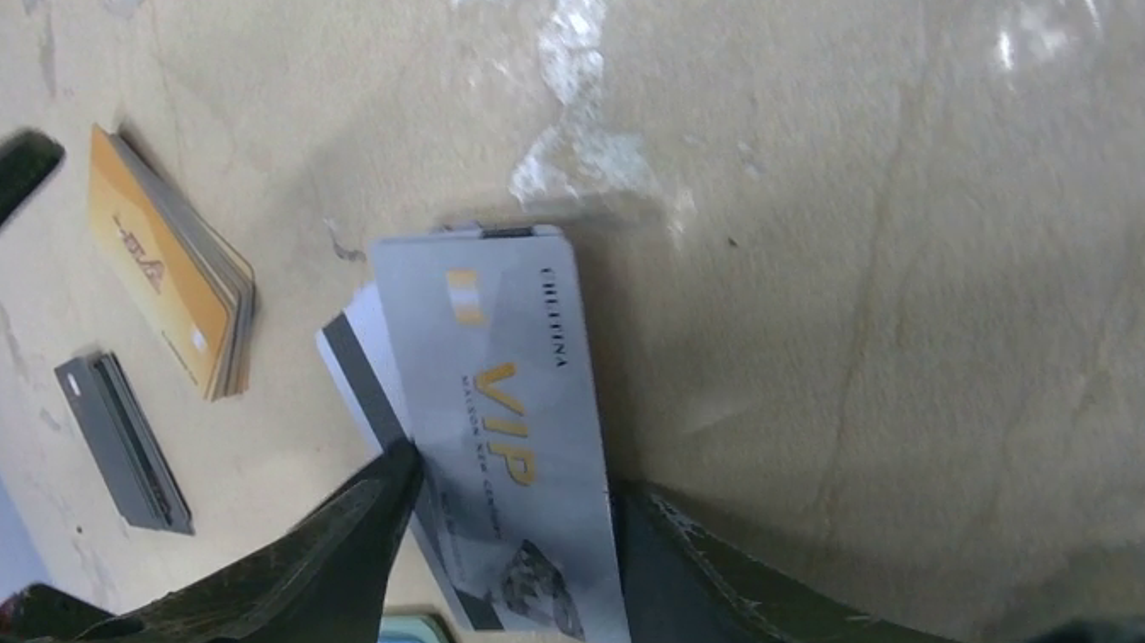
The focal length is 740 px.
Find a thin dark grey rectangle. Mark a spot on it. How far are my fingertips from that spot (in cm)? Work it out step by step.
Where the fingertips would meet: pixel (501, 503), depth ≈ 14.8 cm
Thin dark grey rectangle: pixel (125, 439), depth ≈ 35.0 cm
Forward = object depth - fingertip depth = 35.0 - 14.8 = 20.2 cm
Right of the fingertips ≈ -18.2 cm
Down from the fingertips ≈ 0.6 cm
Distance = sqrt(forward^2 + right^2 + down^2) = sqrt(20.2^2 + (-18.2)^2 + 0.6^2) = 27.2 cm
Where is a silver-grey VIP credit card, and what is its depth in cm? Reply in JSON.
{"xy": [507, 414], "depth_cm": 14.7}
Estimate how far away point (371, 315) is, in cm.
16.8
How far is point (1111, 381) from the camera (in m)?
0.090
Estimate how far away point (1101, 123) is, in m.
0.082
